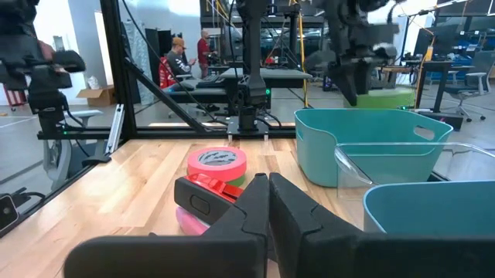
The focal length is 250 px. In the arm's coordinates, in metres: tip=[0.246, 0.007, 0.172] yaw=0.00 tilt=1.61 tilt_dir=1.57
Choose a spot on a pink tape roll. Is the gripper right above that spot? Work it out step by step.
Pink tape roll: pixel (217, 161)
Where the gripper would land: below the picture
Gap right in the picture: about -0.065 m
Gap up in the picture: about 0.358 m
Picture right, in the arm's axes = (cos(yaw), sin(yaw)) = (cos(0.00), sin(0.00)) = (1.000, 0.000)
Picture up, in the arm's axes = (-sin(yaw), cos(yaw)) = (0.000, 1.000)
Move = gap right * picture right + gap up * picture up = -0.065 * (1.000, 0.000) + 0.358 * (0.000, 1.000) = (-0.065, 0.358) m
New position = tip + move = (0.246, 0.007) + (-0.065, 0.358) = (0.181, 0.365) m
Length of the move = sqrt((-0.065)^2 + 0.358^2) = 0.364 m
Lined up (within 0.02 m)? 0.364 >= 0.02, so no
